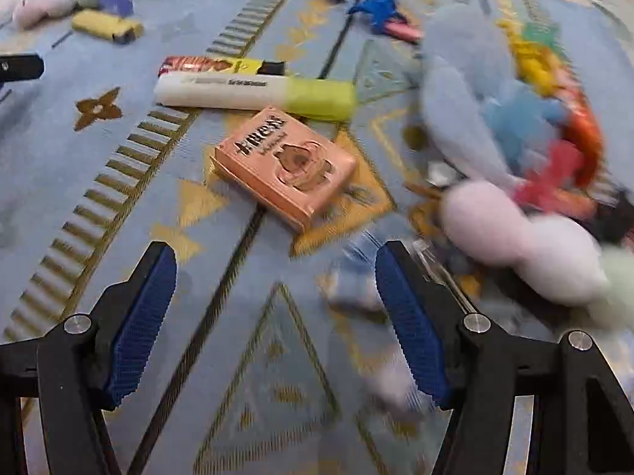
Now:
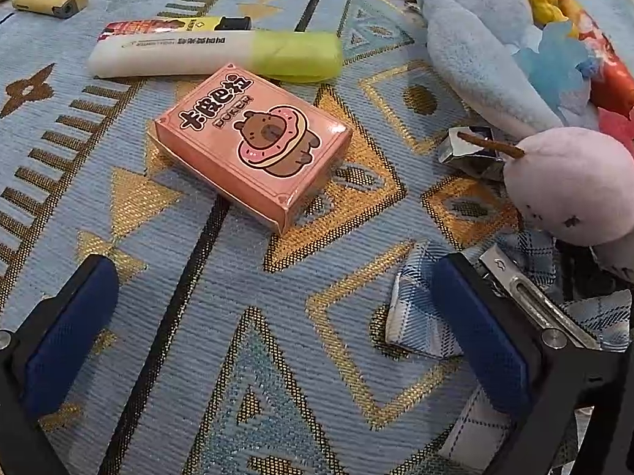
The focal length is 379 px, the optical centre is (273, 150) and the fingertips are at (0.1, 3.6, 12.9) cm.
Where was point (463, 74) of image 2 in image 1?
[440, 127]
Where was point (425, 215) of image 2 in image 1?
[409, 225]
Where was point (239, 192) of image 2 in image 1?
[276, 201]
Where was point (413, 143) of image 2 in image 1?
[405, 172]
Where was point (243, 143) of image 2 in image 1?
[280, 167]
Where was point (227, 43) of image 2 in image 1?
[267, 86]
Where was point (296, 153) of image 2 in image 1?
[317, 176]
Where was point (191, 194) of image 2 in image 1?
[237, 200]
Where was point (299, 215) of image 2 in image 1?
[317, 220]
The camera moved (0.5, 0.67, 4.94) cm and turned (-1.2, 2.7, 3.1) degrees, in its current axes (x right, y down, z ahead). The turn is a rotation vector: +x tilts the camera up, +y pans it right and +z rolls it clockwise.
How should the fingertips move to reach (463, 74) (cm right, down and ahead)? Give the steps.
Same point in image 1: (440, 127)
Lens distortion: large, but it has little effect on this depth
With the camera's turn undone = (440, 127) rotated by (1.2, -2.7, -3.1) degrees = (418, 111)
Parallax in x = 418 - 463 = -45 px
Pixels from centre = 418 - 273 = 145 px
Depth = (focal length * move right - pixels from centre * move ahead) / parallax = (379 * 0.5 - 145 * 4.94) / (-45) = (189.5 - 716.3) / (-45) = -526.8 / (-45) = 11.7 cm
Right of the camera ≈ 6.6 cm
Down from the camera ≈ -2.6 cm
Offset = (right, down, depth) - fingertips = (6.6, -2.6, 11.7) - (0.1, 3.6, 12.9) = (6.5, -6.2, -1.2) cm
Is that point where the fingertips would close? no
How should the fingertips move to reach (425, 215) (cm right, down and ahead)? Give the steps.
Same point in image 1: (409, 225)
Lens distortion: small
With the camera's turn undone = (409, 225) rotated by (1.2, -2.7, -3.1) degrees = (392, 209)
Parallax in x = 392 - 425 = -33 px
Pixels from centre = 392 - 273 = 119 px
Depth = (focal length * move right - pixels from centre * move ahead) / parallax = (379 * 0.5 - 119 * 4.94) / (-33) = (189.5 - 587.86) / (-33) = -398.36 / (-33) = 12.1 cm
Right of the camera ≈ 5.2 cm
Down from the camera ≈ 2.2 cm
Offset = (right, down, depth) - fingertips = (5.2, 2.2, 12.1) - (0.1, 3.6, 12.9) = (5.1, -1.4, -0.8) cm
Is that point where the fingertips would close? no
